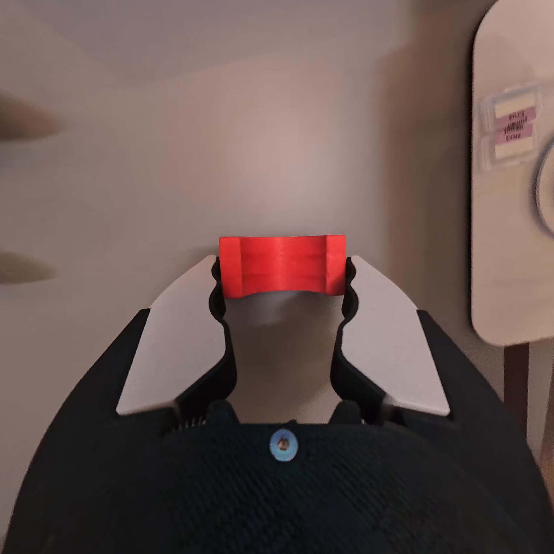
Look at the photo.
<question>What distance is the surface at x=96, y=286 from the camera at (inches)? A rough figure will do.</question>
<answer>7 inches from the camera.</answer>
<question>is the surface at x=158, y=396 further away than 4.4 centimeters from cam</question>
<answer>yes</answer>
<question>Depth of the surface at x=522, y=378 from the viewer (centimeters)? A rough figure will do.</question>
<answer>I'd estimate 20 centimeters.</answer>
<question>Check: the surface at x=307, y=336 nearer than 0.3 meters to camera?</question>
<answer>yes</answer>
